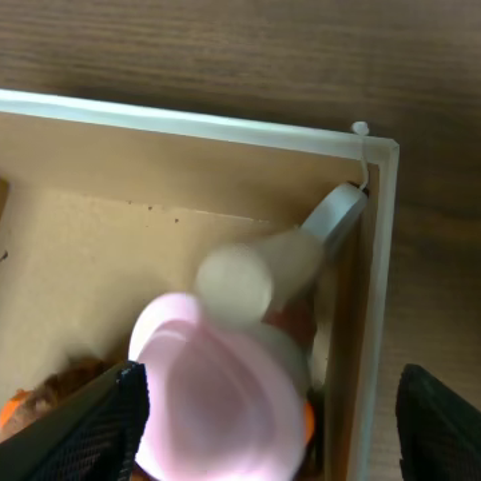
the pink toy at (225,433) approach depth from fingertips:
1.0 centimeters
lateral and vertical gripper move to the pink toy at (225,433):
1.1 centimeters left, 2.3 centimeters down
